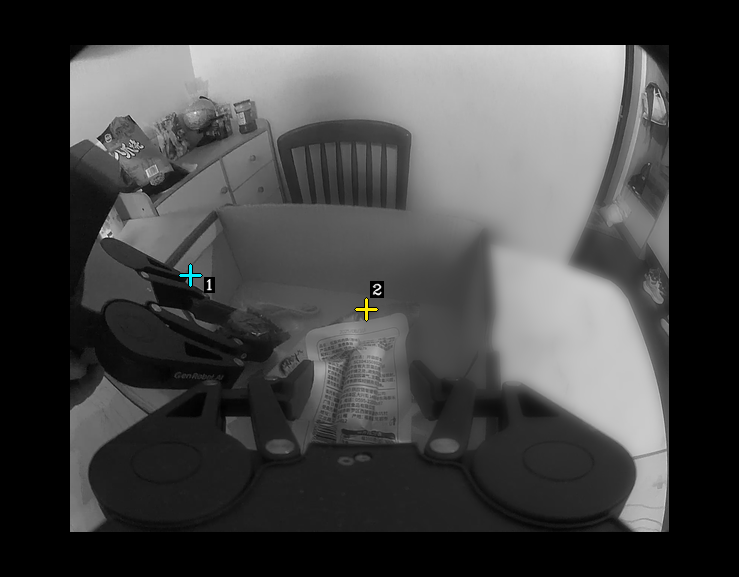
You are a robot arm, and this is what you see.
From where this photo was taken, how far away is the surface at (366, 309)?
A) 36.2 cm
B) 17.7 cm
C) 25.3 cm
C

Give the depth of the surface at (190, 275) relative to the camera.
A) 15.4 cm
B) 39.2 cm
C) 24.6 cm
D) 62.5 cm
C

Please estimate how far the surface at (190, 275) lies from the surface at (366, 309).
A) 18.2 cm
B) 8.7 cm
A

